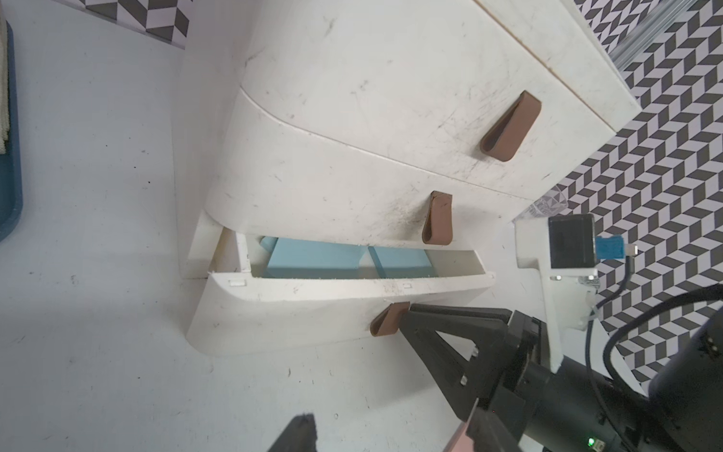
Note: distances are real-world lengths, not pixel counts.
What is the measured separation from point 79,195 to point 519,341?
0.316 m

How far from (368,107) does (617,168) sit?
2.509ft

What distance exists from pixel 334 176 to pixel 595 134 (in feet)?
0.657

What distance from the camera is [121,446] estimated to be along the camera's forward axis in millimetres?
175

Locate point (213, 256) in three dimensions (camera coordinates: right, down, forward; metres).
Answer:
(-0.097, 0.020, 0.220)

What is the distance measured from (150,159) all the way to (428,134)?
0.243 m

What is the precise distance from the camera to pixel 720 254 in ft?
1.749

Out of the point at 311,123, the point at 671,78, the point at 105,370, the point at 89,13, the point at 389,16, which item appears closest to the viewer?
the point at 389,16

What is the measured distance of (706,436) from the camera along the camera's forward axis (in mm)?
139

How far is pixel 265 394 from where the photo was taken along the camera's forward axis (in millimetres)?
225

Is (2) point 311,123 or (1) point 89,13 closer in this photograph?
(2) point 311,123

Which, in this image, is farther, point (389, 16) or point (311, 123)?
point (311, 123)

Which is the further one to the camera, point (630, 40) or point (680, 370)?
point (630, 40)

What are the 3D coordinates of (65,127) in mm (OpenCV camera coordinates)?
(-225, -69, 264)

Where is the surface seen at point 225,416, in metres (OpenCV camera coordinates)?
(-0.085, 0.113, 0.205)

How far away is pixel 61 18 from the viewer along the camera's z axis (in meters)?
0.316

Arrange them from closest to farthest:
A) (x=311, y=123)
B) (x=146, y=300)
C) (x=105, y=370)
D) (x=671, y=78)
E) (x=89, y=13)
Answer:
(x=311, y=123), (x=105, y=370), (x=146, y=300), (x=89, y=13), (x=671, y=78)

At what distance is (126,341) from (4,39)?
248 millimetres

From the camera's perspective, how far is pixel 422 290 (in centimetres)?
25.3

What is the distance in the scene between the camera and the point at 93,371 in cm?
18.7

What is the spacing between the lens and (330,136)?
0.503 feet

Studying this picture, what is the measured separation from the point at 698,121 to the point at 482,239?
1.985ft

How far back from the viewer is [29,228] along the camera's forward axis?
21.3 cm
